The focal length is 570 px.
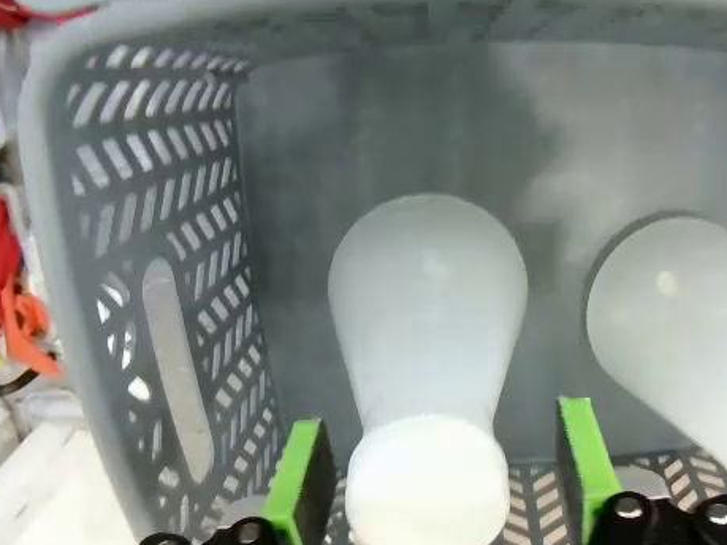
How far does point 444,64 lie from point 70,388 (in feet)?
4.984

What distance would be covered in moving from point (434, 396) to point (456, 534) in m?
0.034

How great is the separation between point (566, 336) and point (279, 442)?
14.9 centimetres

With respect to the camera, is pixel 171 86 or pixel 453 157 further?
pixel 453 157

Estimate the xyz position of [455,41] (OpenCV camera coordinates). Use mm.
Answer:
(35, -90, 211)

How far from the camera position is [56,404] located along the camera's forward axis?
1452mm

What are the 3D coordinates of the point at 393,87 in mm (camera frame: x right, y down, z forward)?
(12, -75, 225)

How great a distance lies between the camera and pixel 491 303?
0.186m

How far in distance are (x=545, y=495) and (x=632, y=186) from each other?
14.9 cm

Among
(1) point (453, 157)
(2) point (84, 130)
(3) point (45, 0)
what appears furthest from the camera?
(1) point (453, 157)

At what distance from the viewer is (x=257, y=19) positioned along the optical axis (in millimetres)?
120

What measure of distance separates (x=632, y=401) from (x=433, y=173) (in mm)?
150

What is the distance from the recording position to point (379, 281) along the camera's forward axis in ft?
0.639

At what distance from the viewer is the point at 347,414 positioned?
0.279 meters

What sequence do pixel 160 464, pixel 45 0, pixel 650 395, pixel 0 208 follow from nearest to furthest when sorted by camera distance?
pixel 45 0
pixel 160 464
pixel 650 395
pixel 0 208

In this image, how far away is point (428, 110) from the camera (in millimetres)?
227

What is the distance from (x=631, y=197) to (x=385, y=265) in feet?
0.372

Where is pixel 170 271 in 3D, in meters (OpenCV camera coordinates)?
(-0.065, 0.000, 0.186)

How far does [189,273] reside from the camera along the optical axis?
19.9 centimetres

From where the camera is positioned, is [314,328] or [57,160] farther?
[314,328]

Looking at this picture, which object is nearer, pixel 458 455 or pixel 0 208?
pixel 458 455

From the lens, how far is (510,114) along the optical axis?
223mm

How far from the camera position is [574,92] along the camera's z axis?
0.709ft
